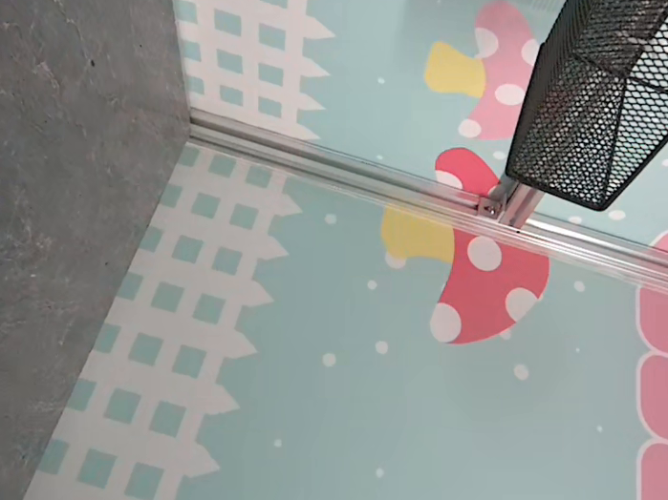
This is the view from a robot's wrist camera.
1. Which is nearer to the camera, would you say: pixel (431, 202) or pixel (54, 298)? Answer in a sentence.
Pretty sure it's pixel (54, 298).
2. So how far away from us is pixel (505, 182) in this picture? I need it in centimeters. No need to be exact. Tell me briefly.
Around 80 cm.
3. How far from the camera would you say pixel (473, 480) is? I need it in centimeters. No need to be exact. Answer in a sentence.
That's 72 cm.
4. How far is pixel (293, 401) from me, looking through this camera? I need it in centimeters. No need to be exact. Answer in a sentence.
I'd estimate 74 cm.
5. Quick one: depth of pixel (52, 430)? I need it in centimeters. No need to be exact. Tell me briefly.
Depth: 66 cm.
6. Is pixel (647, 468) out past 170 cm from the camera?
No
